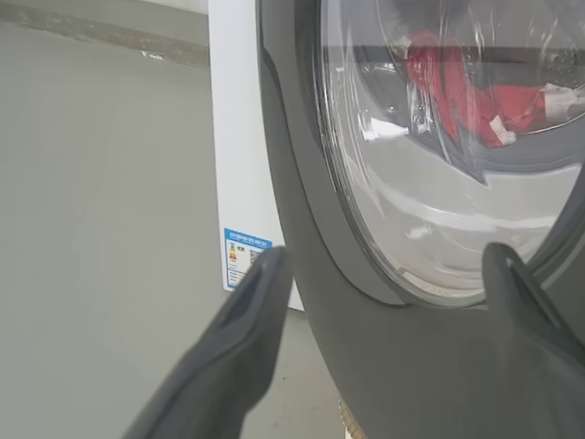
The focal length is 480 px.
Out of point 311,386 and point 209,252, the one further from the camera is point 209,252.
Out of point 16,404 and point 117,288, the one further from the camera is point 117,288.
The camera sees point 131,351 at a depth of 59 cm.
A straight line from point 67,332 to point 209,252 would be 20 cm long.
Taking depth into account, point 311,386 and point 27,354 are 31 cm apart.
